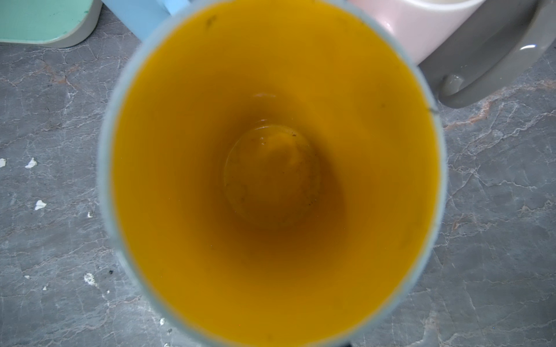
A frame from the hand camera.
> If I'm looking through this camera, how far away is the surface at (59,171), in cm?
roughly 19.2 cm
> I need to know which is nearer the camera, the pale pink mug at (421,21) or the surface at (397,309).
the pale pink mug at (421,21)
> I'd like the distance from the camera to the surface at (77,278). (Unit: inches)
roughly 6.9 in
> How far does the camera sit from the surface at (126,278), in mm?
roughly 175 mm
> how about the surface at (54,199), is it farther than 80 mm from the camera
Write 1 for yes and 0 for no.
1
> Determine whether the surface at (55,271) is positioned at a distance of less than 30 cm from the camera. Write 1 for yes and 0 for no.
1
